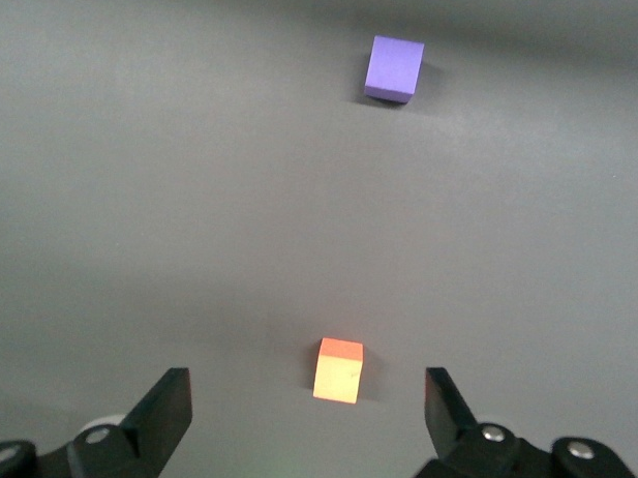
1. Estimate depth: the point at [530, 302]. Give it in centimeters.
56.3 centimeters
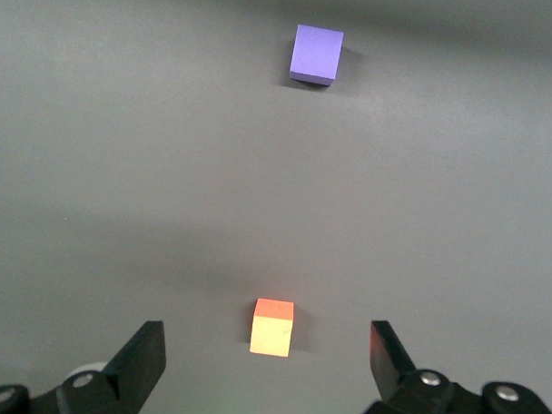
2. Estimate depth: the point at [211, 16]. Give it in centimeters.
51.3 centimeters
